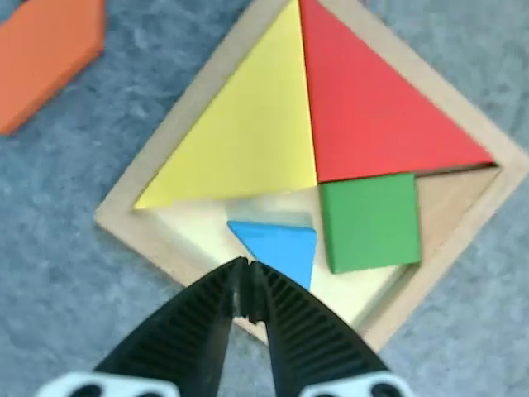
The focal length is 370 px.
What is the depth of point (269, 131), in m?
0.14
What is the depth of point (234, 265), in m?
0.12
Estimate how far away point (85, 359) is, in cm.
15.2
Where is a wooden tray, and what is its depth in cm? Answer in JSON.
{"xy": [450, 203], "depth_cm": 14.3}
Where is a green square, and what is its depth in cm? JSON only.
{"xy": [369, 222], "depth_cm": 14.0}
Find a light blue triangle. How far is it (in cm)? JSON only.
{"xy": [281, 244], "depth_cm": 14.4}
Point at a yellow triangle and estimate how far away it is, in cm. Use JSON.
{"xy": [247, 141], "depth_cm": 13.5}
